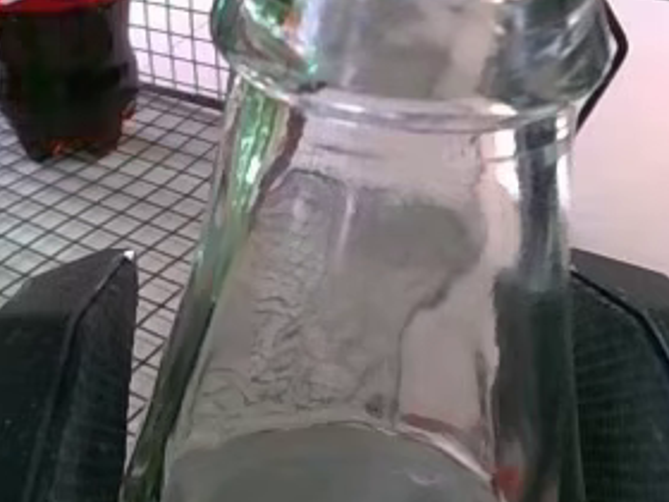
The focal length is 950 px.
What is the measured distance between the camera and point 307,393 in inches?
3.25

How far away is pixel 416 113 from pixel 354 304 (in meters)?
0.017

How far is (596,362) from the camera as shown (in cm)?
8.7

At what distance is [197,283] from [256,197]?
0.41 inches

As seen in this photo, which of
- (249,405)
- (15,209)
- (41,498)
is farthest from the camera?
(15,209)

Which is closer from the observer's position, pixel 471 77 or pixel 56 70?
pixel 471 77

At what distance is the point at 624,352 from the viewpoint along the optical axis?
0.083 m

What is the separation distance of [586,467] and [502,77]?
0.121 feet

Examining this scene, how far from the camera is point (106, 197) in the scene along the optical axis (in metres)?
0.355

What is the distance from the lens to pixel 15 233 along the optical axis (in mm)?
330

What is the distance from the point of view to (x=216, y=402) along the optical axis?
0.275 ft

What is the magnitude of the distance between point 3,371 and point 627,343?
0.052 metres

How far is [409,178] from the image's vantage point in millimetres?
78

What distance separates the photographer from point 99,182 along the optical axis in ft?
1.194

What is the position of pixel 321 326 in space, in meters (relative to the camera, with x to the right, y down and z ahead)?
(-0.001, 0.006, 0.082)

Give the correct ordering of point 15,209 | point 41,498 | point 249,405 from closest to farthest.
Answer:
point 41,498
point 249,405
point 15,209

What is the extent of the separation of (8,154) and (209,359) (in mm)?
322

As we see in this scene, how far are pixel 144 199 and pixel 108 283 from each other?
0.886ft

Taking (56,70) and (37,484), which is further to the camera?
(56,70)

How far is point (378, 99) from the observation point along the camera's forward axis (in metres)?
0.077

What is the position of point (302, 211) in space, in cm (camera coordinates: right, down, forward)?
(-0.3, -0.3, 8.1)

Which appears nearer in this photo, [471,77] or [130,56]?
[471,77]

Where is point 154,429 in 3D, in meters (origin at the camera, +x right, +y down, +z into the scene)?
(-0.017, 0.016, 0.087)
